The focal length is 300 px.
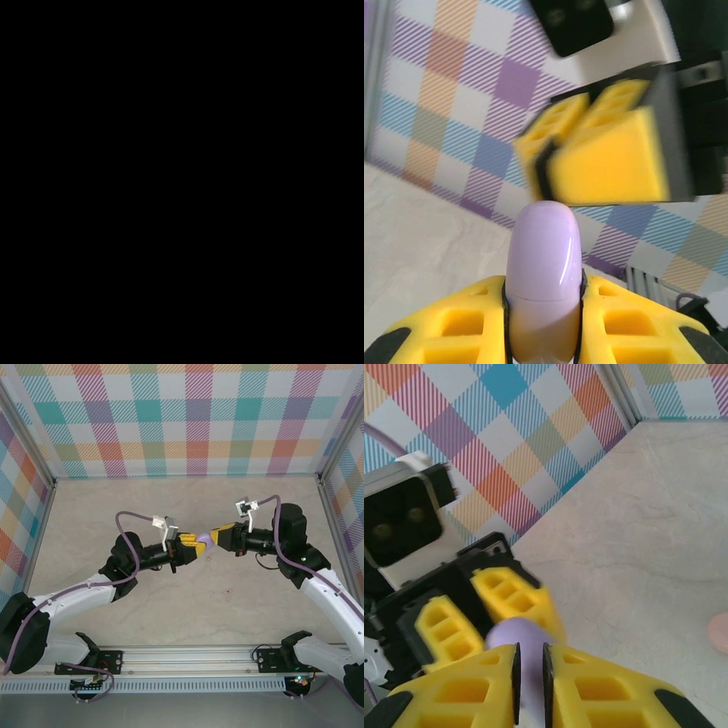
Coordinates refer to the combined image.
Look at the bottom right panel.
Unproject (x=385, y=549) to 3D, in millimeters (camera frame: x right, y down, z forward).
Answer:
(-82, 2, 146)

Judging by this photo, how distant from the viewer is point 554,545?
0.67m

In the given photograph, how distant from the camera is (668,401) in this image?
2.399 ft

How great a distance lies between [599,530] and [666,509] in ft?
0.43

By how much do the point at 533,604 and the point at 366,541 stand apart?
0.284ft

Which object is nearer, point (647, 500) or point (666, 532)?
point (666, 532)

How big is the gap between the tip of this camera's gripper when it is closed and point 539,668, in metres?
0.01

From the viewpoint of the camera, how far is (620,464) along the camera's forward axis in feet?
2.40

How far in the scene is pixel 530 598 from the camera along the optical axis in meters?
0.14

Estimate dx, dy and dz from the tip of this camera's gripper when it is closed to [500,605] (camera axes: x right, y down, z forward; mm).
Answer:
(-17, -7, 50)

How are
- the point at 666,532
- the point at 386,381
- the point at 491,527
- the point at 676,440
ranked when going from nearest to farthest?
the point at 666,532 < the point at 386,381 < the point at 676,440 < the point at 491,527

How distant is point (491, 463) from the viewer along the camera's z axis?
733 mm

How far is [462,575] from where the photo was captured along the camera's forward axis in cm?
17.3

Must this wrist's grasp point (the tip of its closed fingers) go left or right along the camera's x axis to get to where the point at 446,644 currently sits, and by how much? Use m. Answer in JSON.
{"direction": "left", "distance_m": 0.039}

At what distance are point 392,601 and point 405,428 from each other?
58.5cm

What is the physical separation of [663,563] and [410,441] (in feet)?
1.86

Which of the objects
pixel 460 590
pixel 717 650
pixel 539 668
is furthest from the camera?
pixel 717 650

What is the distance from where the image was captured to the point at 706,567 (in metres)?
0.43

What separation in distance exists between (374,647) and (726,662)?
1.493 feet

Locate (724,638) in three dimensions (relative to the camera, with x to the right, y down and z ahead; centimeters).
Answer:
(20.0, 10.5, 34.6)

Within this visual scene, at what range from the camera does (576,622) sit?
0.50 m

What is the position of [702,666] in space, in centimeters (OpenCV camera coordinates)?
(18.2, 14.1, 35.5)

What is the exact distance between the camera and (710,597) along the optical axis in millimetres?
403

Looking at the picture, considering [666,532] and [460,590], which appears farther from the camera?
[666,532]

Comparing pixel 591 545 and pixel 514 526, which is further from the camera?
pixel 514 526

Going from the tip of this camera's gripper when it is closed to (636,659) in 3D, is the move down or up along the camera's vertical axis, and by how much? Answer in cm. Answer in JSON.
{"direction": "down", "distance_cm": 11.6}

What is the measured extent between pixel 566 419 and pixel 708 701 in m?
0.69
